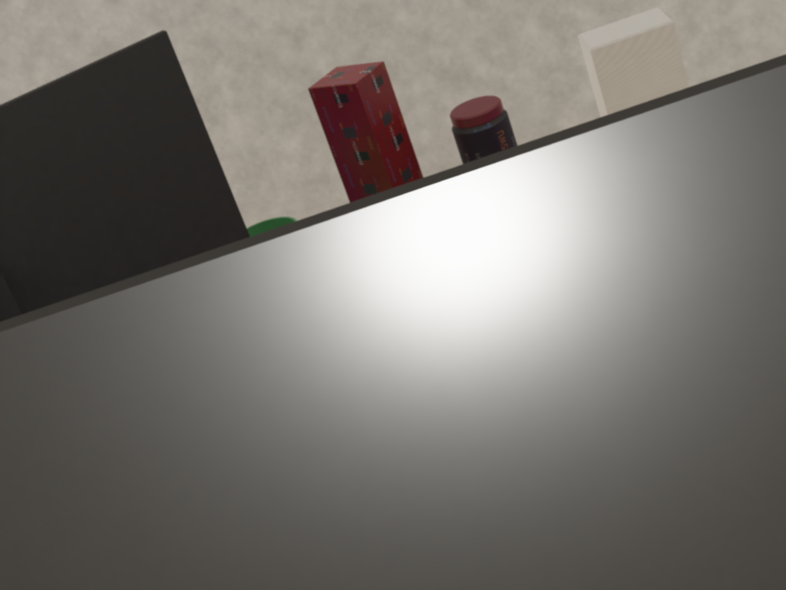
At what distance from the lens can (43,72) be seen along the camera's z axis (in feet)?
13.475

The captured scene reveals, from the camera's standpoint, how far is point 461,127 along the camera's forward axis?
1755 mm

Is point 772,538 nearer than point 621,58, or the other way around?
point 772,538

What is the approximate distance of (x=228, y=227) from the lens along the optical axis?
4.630 ft

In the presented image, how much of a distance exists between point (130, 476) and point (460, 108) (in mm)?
818

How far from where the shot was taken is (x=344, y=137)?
68.99 inches

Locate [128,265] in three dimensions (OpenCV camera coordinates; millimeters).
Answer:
(-255, -28, 1370)

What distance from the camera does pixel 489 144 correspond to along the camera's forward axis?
1.754 meters

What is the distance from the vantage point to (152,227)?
1.372 m

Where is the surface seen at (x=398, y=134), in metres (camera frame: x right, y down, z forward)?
(0.007, -0.199, 1.764)

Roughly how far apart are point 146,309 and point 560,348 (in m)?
0.317

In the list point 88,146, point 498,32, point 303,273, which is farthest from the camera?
point 498,32

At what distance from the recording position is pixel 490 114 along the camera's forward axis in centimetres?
174.5

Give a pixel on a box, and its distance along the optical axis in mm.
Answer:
(364, 129), 1727 mm

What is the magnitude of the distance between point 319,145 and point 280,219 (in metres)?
2.379

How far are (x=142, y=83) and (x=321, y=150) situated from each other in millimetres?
2793

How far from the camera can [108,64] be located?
1.313 m
